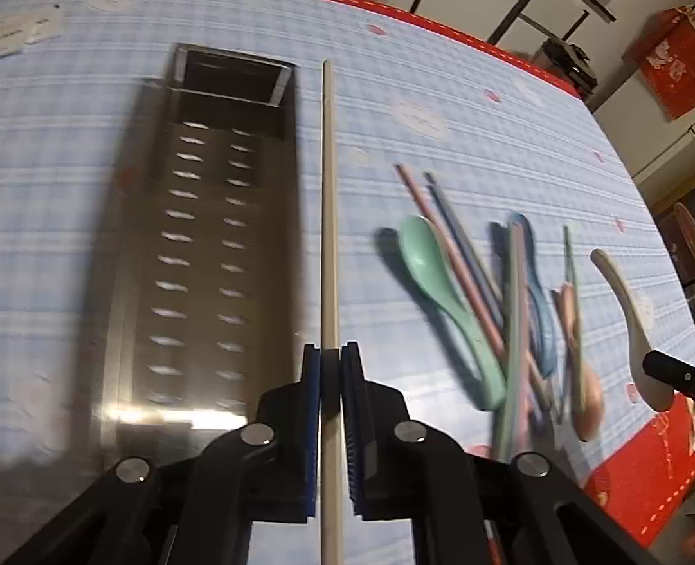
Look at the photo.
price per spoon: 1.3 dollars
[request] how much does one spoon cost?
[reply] one spoon costs 1.3 dollars.
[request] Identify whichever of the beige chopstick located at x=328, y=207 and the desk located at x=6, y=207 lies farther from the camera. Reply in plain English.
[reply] Of the beige chopstick located at x=328, y=207 and the desk located at x=6, y=207, the more remote from the camera is the desk.
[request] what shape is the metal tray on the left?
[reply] it's a long, narrow rectangle.
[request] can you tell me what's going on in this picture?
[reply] a gripper is holding a thin beige stick over a table with a checked cloth, with a metal tray on the left and a bunch of colourful spoons and chopsticks on the right.
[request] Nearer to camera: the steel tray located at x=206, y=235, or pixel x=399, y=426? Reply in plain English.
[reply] Comparing the steel tray located at x=206, y=235 and pixel x=399, y=426, the smaller distance from the camera belongs to pixel x=399, y=426.
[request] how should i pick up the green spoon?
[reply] grip it by the handle
